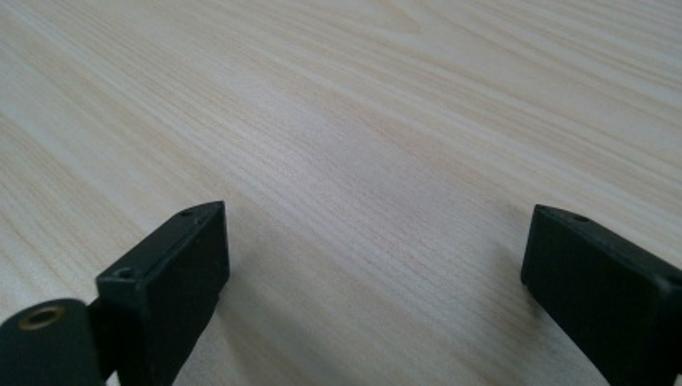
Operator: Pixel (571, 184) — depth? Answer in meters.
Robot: 0.116 m
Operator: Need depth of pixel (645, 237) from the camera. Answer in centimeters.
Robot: 10.7 cm
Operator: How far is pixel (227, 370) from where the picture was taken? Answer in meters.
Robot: 0.091 m
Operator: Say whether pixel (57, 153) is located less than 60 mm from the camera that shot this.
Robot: no
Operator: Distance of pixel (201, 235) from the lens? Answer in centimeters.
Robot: 7.3 cm
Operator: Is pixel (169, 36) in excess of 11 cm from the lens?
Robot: yes
